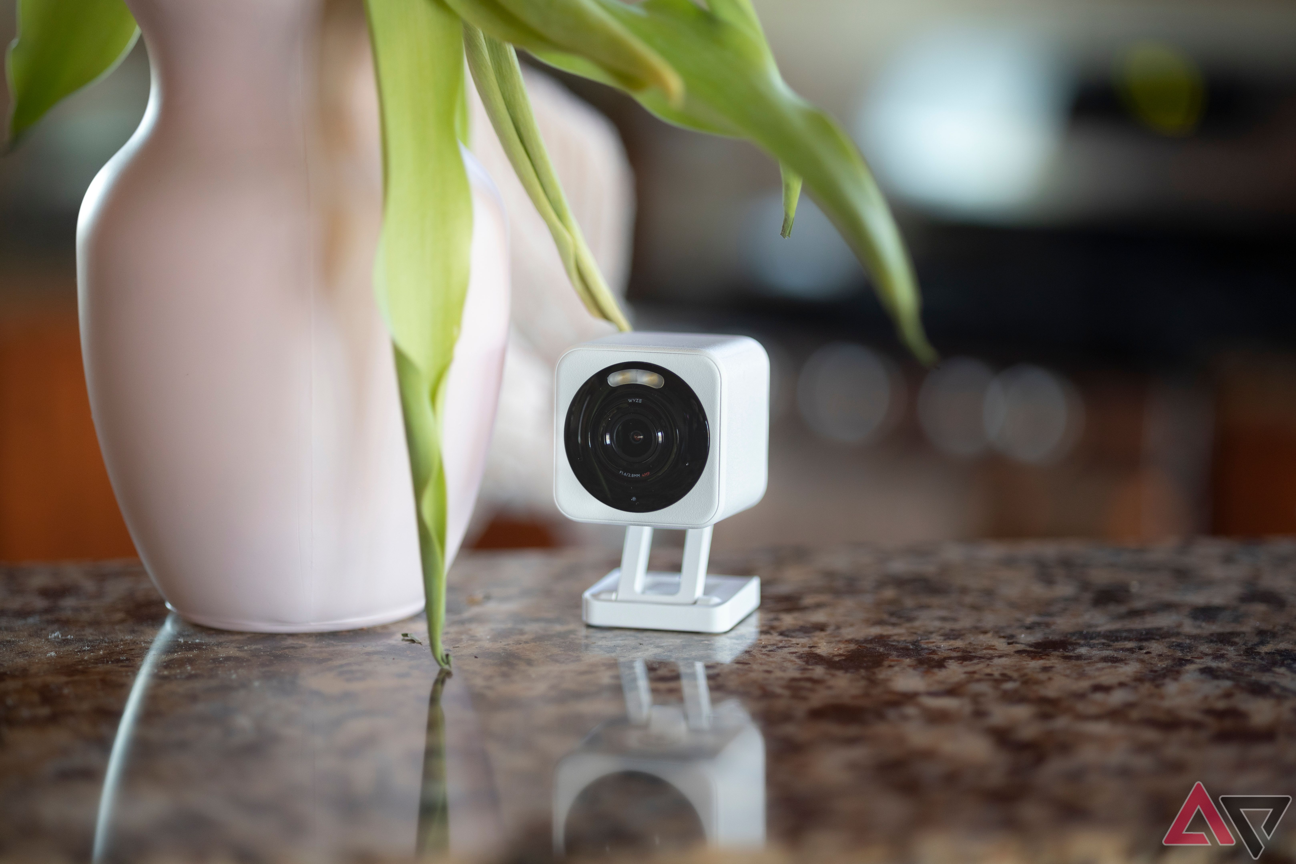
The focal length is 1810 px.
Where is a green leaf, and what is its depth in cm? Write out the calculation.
Position in the image: (537, 166)
Opposite edges: (469, 23), (622, 329)
Apparent span = √((622 - 469)² + (329 - 23)²) = 342 px
Actual span ≈ 9.2 cm
Depth = focal length × actual span / apparent span = 1810 × 9.2 / 342 = 48.7 cm
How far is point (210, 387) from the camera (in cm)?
46.9
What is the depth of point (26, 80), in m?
0.505
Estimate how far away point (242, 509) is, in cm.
48.0
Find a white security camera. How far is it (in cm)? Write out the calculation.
Position in the image: (662, 465)
Opposite edges: (660, 333), (668, 628)
Apparent span = √((668 - 660)² + (628 - 333)²) = 295 px
Actual span ≈ 8.2 cm
Depth = focal length × actual span / apparent span = 1810 × 8.2 / 295 = 50.3 cm
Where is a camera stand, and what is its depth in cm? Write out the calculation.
Position in the image: (669, 591)
Opposite edges: (581, 595), (760, 592)
Apparent span = √((760 - 581)² + (595 - 592)²) = 179 px
Actual span ≈ 5.1 cm
Depth = focal length × actual span / apparent span = 1810 × 5.1 / 179 = 51.6 cm
